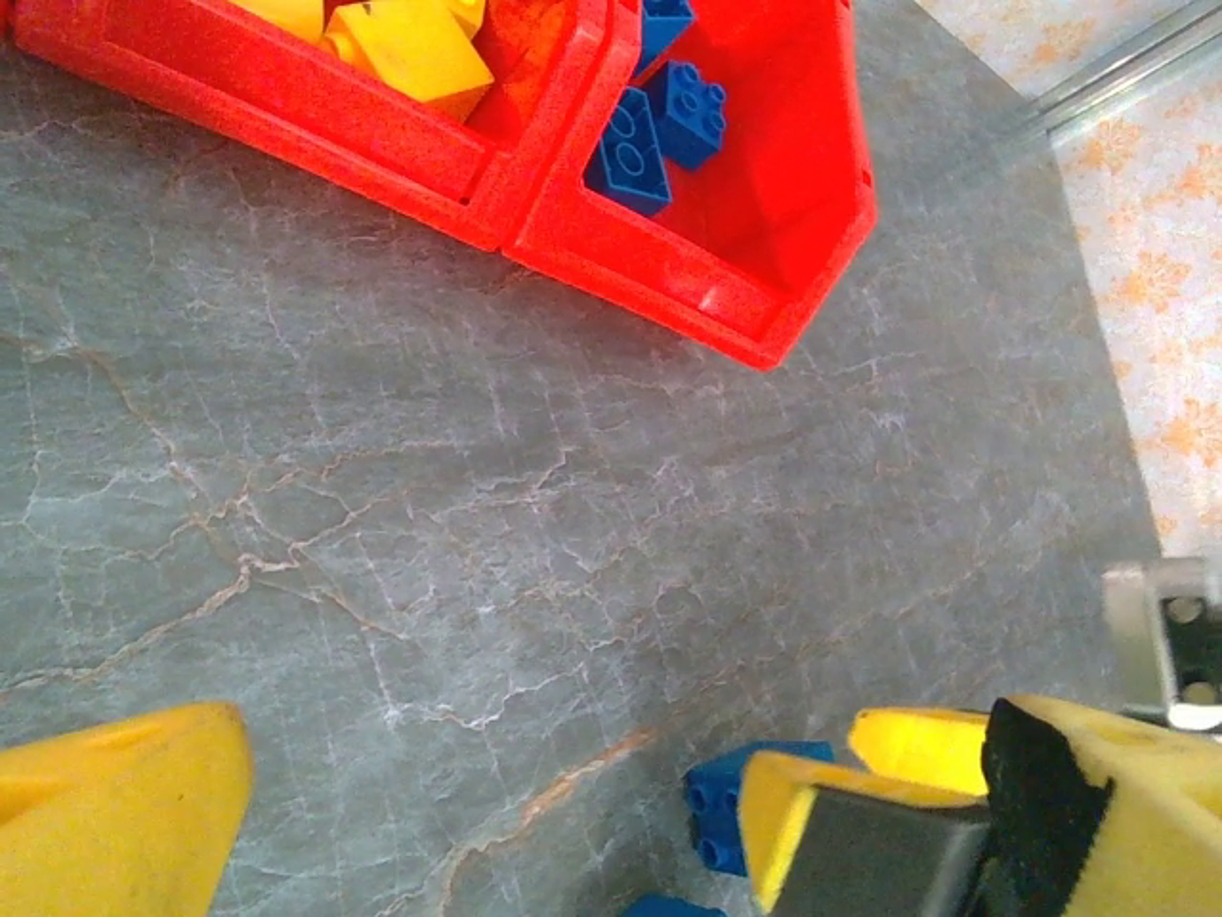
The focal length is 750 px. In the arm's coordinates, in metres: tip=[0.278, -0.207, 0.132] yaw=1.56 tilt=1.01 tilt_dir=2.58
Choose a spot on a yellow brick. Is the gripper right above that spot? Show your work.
Yellow brick: pixel (405, 42)
Going straight down, the gripper lands at: (301, 739)
Gap right in the picture: about -0.007 m (measured parallel to the ground, though from here the point appears right of the landing spot)
Gap up in the picture: about 0.188 m
Picture right, in the arm's axes = (cos(yaw), sin(yaw)) = (cos(1.56), sin(1.56)) = (0.011, 1.000)
Picture up, in the arm's axes = (-sin(yaw), cos(yaw)) = (-1.000, 0.011)
Move = gap right * picture right + gap up * picture up = -0.007 * (0.011, 1.000) + 0.188 * (-1.000, 0.011) = (-0.188, -0.005) m
Goal = tip + move = (0.278, -0.207) + (-0.188, -0.005) = (0.090, -0.212) m
Length of the move = sqrt((-0.188)^2 + (-0.005)^2) = 0.188 m
Lined up (within 0.02 m)? 0.188 >= 0.02, so no
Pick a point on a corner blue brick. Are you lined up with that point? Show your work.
Corner blue brick: pixel (684, 104)
Going straight down, the gripper lands at: (301, 739)
Gap right in the picture: about 0.111 m
Gap up in the picture: about 0.242 m
Picture right, in the arm's axes = (cos(yaw), sin(yaw)) = (cos(1.56), sin(1.56)) = (0.011, 1.000)
Picture up, in the arm's axes = (-sin(yaw), cos(yaw)) = (-1.000, 0.011)
Move = gap right * picture right + gap up * picture up = 0.111 * (0.011, 1.000) + 0.242 * (-1.000, 0.011) = (-0.241, 0.114) m
Goal = tip + move = (0.278, -0.207) + (-0.241, 0.114) = (0.037, -0.093) m
Length of the move = sqrt((-0.241)^2 + 0.114^2) = 0.267 m
Lined up (within 0.02 m)? 0.267 >= 0.02, so no
